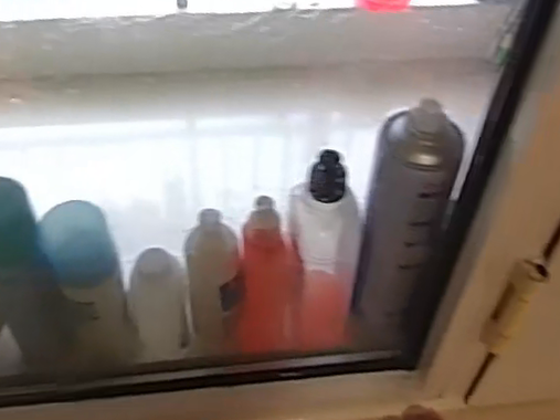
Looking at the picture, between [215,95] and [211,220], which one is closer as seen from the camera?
[211,220]

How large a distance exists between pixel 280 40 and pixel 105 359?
2133mm

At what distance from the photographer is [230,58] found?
2.76 metres

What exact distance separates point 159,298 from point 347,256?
0.18 m

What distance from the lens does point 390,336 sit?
0.65m

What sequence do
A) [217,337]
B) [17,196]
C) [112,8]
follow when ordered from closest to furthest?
[17,196], [217,337], [112,8]

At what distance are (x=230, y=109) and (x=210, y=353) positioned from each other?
2345mm

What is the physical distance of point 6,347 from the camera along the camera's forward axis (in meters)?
0.62

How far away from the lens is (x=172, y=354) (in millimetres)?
634

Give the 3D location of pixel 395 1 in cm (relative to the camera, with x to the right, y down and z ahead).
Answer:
(41.6, -74.6, 249.5)

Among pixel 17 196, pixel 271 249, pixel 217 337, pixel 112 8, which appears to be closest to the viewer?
pixel 17 196

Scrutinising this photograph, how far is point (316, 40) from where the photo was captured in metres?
2.63

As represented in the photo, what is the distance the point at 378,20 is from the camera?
253.2 cm

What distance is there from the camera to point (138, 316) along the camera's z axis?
2.008ft

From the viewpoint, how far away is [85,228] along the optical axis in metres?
0.53

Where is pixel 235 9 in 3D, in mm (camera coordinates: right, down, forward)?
(-156, -709, 2476)

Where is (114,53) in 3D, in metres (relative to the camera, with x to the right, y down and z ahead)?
(-0.639, -0.603, 2.708)

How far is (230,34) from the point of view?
2639 millimetres

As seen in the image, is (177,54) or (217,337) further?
(177,54)

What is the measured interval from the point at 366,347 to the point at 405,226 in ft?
0.54

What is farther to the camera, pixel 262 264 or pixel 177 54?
pixel 177 54

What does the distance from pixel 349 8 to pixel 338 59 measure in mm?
216

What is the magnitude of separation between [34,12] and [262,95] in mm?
913
